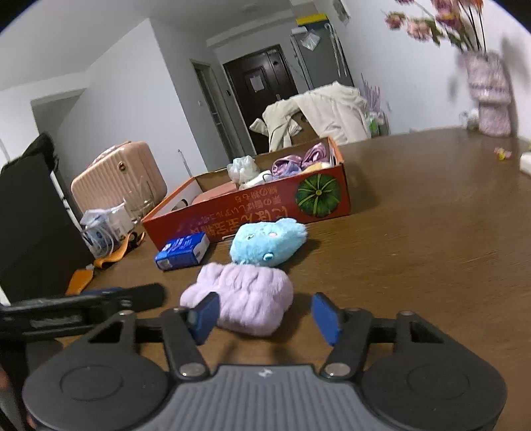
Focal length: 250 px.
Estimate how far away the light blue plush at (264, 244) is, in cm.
27.2
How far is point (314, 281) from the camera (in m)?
0.230
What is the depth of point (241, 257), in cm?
26.1
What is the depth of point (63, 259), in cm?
42.1
